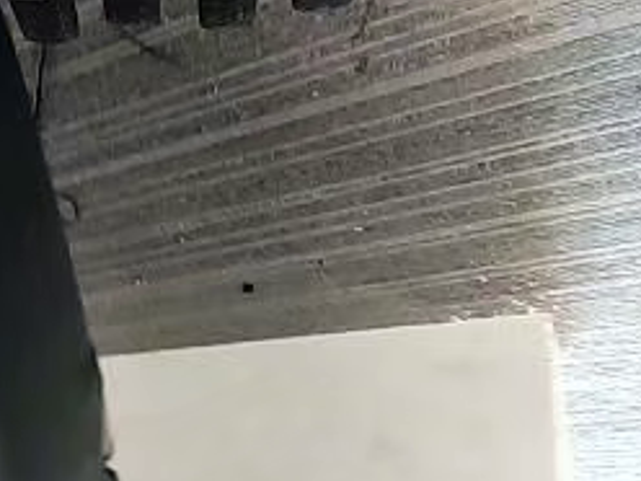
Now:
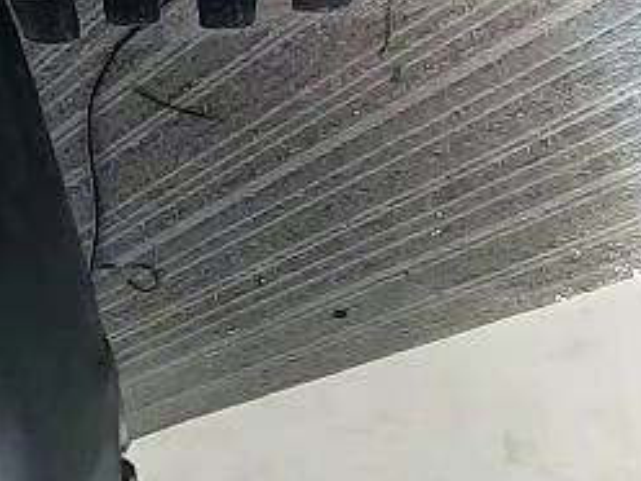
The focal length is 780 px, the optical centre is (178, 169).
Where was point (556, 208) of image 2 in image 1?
[475, 232]
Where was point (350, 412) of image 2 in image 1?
[233, 384]
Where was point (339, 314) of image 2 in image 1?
[246, 288]
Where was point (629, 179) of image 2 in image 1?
[549, 220]
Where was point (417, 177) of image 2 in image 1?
[355, 170]
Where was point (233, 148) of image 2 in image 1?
[186, 99]
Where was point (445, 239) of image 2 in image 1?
[365, 238]
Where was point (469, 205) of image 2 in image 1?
[395, 210]
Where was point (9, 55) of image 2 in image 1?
on the gripper
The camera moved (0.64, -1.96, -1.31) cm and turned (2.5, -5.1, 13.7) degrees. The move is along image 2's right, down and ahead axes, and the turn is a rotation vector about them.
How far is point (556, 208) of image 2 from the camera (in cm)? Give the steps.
Same point in image 1: (475, 232)
Lens distortion: small
Corrected for the turn = (475, 232) rotated by (-2.5, 5.1, -13.7) degrees = (569, 185)
Parallax in y = 185 - 208 = -23 px
Pixels from centre = 185 - 169 = 16 px
Depth = (focal length · move down - pixels from centre · move ahead) / parallax = (780 · (-1.96) - 16 · (-1.31)) / (-23) = (-1528.8 - (-20.96)) / (-23) = -1507.84 / (-23) = 65.6 cm
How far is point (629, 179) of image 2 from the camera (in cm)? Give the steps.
Same point in image 1: (549, 220)
Lens distortion: small
Corrected for the turn = (549, 220) rotated by (-2.5, 5.1, -13.7) degrees = (644, 155)
Parallax in y = 155 - 179 = -24 px
Pixels from centre = 155 - 169 = -14 px
Depth = (focal length · move down - pixels from centre · move ahead) / parallax = (780 · (-1.96) - (-14) · (-1.31)) / (-24) = (-1528.8 - 18.34) / (-24) = -1547.14 / (-24) = 64.5 cm
